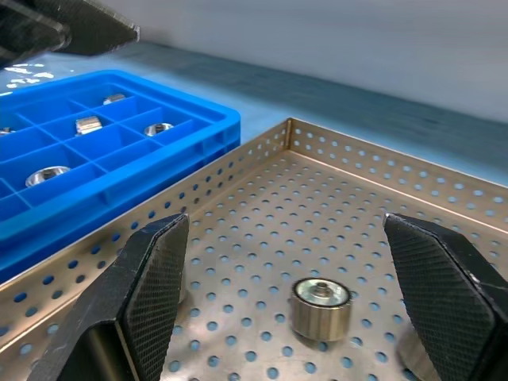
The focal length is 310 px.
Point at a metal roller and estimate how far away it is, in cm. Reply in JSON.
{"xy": [320, 299], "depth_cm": 17.6}
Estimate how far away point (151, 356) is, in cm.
6.8
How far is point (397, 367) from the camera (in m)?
0.17
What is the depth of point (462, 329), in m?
0.07
